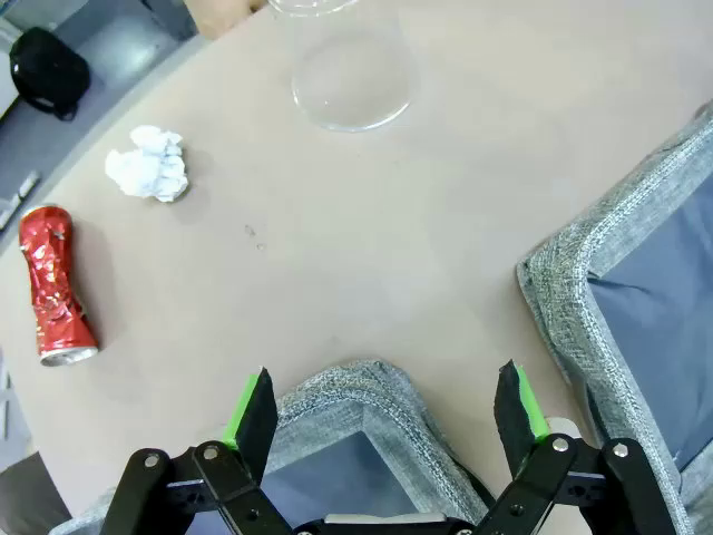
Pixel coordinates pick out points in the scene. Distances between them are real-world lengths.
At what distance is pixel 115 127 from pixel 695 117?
48.6 centimetres

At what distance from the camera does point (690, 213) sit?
0.209m

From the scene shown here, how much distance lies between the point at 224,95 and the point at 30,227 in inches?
7.48

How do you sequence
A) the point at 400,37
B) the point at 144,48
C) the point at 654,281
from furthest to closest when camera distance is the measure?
the point at 144,48 → the point at 400,37 → the point at 654,281

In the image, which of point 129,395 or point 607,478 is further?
point 129,395

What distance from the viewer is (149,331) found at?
0.268 meters

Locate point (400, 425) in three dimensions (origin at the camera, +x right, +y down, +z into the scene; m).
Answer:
(0.015, 0.060, 0.151)

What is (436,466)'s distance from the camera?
14.6 centimetres

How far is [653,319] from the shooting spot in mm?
207

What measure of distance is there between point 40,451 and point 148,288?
0.746 feet

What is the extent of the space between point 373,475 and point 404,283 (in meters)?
0.119

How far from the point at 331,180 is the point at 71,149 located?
1.804 m

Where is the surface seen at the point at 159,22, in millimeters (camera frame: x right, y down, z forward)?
(-896, -1110, 1399)

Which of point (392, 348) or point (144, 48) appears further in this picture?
point (144, 48)

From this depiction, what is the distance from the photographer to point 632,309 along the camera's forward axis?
209mm

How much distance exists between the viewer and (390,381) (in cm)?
22.6

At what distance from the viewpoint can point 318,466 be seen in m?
0.230

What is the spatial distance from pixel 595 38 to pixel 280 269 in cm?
29.6

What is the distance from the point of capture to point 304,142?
0.265 metres

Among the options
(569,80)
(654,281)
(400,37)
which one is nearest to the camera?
(654,281)

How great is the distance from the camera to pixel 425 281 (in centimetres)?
24.1

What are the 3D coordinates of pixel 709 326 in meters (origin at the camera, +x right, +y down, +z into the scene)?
(0.236, 0.036, 0.199)

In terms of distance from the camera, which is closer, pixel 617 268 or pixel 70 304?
pixel 617 268
